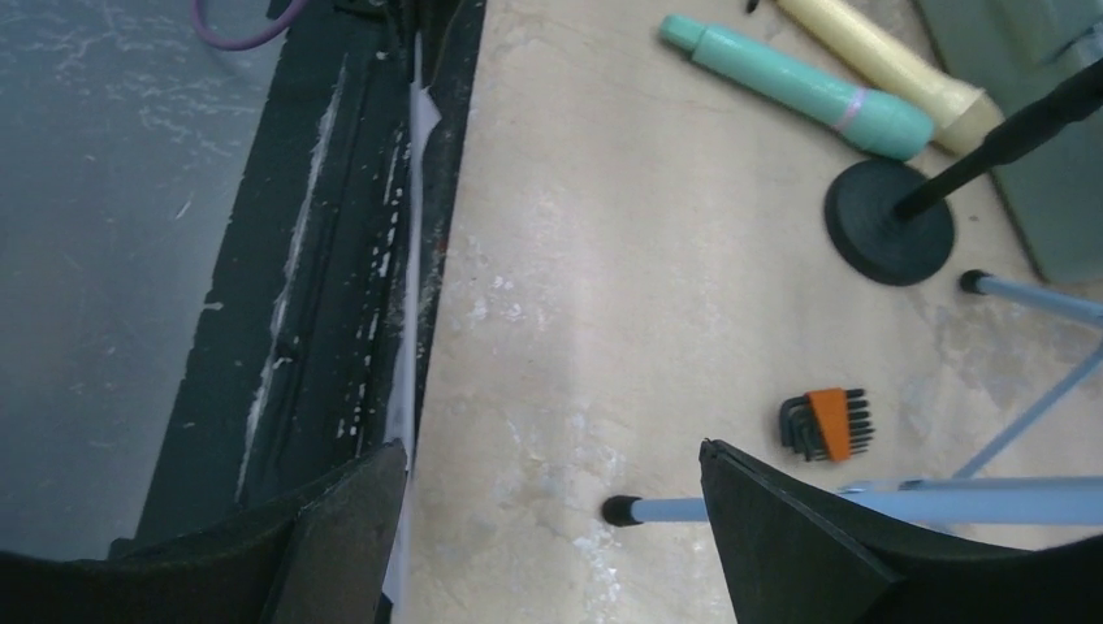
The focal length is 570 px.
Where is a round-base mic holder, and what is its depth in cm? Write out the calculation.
Pixel: (894, 247)
Endpoints: (847, 170), (931, 276)
Size in pixels = sqrt((931 - 847)^2 + (276 - 170)^2) = 135 px
Real size ≈ 10.6 cm
Distance = focal length * real size / size in pixels = 570 * 10.6 / 135 = 44.8 cm
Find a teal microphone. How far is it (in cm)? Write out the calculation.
Pixel: (878, 122)
Endpoints: (661, 36), (926, 142)
Size in pixels = sqrt((926 - 661)^2 + (142 - 36)^2) = 285 px
Real size ≈ 23.2 cm
Distance = focal length * real size / size in pixels = 570 * 23.2 / 285 = 46.4 cm
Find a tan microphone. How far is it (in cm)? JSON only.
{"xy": [963, 111], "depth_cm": 45.4}
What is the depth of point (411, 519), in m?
0.35
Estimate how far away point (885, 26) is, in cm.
53.0
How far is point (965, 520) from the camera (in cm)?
22.3
